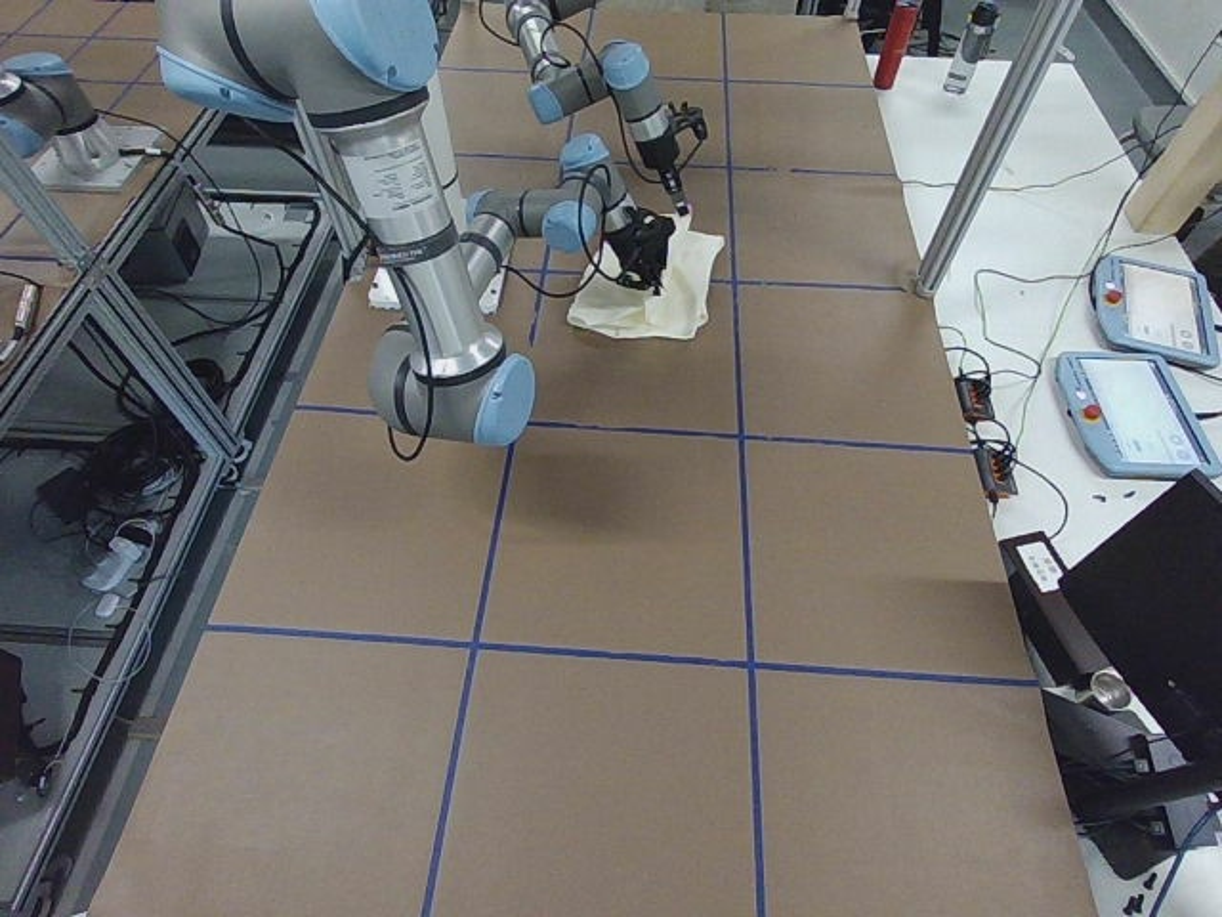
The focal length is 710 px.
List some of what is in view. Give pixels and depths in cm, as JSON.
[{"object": "aluminium side frame rack", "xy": [142, 379], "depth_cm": 177.6}, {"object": "red water bottle", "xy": [900, 33], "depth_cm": 197.1}, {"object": "clear grey water bottle", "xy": [972, 50], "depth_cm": 200.0}, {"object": "small orange circuit board", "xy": [974, 394], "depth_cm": 138.0}, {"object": "wooden beam", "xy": [1186, 174], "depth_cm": 159.1}]
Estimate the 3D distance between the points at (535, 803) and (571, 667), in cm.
17.9
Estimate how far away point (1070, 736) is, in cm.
101.3
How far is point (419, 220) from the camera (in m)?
0.71
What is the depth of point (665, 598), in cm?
106.5
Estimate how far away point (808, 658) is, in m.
1.01
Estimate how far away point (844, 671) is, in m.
1.00
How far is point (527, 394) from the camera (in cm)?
89.6
